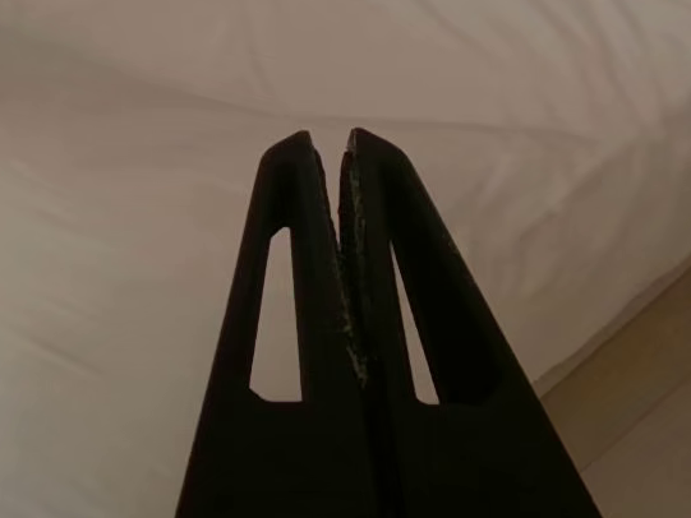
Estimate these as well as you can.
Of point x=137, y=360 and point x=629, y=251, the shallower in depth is point x=137, y=360.
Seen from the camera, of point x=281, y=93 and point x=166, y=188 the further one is point x=281, y=93.
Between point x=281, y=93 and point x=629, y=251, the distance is 25.0 cm.
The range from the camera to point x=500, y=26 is 49.1 cm.
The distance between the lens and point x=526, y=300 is 50.3 cm.
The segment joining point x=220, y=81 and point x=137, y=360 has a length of 25.8 cm.
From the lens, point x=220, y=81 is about 51.0 cm away.
